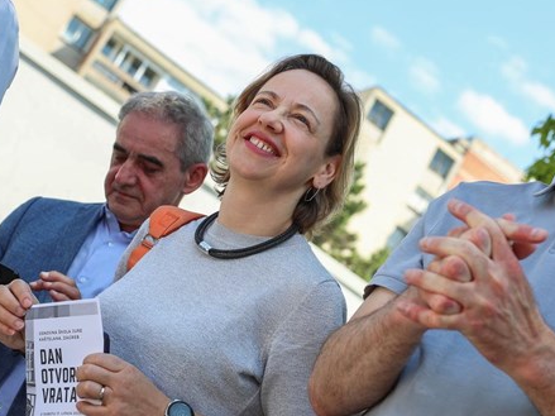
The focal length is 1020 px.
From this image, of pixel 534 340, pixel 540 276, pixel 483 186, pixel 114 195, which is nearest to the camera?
pixel 534 340

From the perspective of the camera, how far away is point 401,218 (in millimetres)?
59900

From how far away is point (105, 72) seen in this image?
55.8 metres

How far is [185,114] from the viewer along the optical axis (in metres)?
4.07

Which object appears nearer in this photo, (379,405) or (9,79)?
(379,405)

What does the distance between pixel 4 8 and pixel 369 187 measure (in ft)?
185

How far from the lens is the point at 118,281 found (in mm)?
2694

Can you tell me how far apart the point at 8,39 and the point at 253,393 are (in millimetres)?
1100

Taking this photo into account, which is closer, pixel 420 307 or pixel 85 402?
pixel 420 307

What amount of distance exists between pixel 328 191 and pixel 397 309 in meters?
1.09

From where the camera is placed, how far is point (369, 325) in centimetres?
196

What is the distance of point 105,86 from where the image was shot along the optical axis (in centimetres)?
5527

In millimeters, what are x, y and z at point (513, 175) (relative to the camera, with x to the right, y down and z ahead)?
(14391, -2005, 61669)

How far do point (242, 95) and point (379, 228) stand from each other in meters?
56.5

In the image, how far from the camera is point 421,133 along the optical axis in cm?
5960

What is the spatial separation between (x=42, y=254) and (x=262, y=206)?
121 centimetres

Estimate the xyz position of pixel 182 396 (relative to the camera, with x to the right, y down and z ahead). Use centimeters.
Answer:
(-22, 44, 241)

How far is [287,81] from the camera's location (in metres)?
2.87

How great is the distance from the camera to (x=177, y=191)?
4013 millimetres

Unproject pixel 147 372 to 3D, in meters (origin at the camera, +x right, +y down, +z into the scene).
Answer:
(-0.31, 0.39, 2.43)

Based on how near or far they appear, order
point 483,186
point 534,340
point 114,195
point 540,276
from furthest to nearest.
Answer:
point 114,195, point 483,186, point 540,276, point 534,340

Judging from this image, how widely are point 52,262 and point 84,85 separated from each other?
6.71m

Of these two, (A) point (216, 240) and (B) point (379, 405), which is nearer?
(B) point (379, 405)
